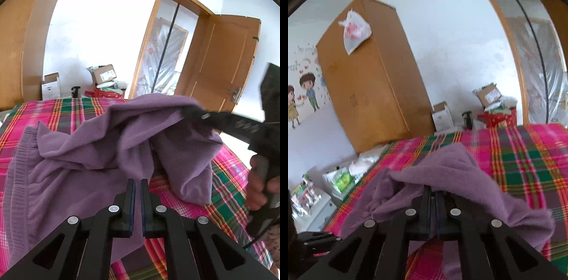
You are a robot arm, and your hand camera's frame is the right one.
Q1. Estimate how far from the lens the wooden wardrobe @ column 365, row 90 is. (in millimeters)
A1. 908

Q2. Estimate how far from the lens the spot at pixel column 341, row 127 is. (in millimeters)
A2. 1238

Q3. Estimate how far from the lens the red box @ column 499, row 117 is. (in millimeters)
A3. 944

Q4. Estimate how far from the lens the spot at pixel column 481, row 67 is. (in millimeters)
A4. 1045

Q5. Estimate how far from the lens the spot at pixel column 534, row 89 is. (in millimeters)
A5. 1102

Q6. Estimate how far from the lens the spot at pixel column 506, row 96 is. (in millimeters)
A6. 1073

